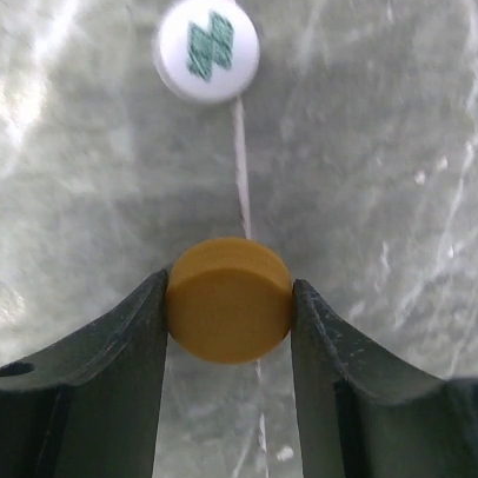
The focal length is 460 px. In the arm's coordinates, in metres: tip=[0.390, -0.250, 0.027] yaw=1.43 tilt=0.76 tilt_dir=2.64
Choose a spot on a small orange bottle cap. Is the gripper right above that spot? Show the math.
Small orange bottle cap: at (228, 307)
Where the gripper would land: (234, 287)
Gap right in the picture ≈ -0.007 m
Gap up in the picture ≈ -0.001 m
Picture right, in the arm's axes = (cos(yaw), sin(yaw)) = (cos(1.43), sin(1.43)) = (0.140, 0.990)
Picture up, in the arm's axes = (-sin(yaw), cos(yaw)) = (-0.990, 0.140)
Move = gap right × picture right + gap up × picture up = -0.007 × (0.140, 0.990) + (-0.001) × (-0.990, 0.140) = (0.000, -0.007) m
Goal = tip + move = (0.390, -0.250) + (0.000, -0.007) = (0.390, -0.257) m
Distance to move = √(0.000² + (-0.007)²) = 0.007 m
Lined up (within 0.02 m)? 0.007 < 0.02, so yes
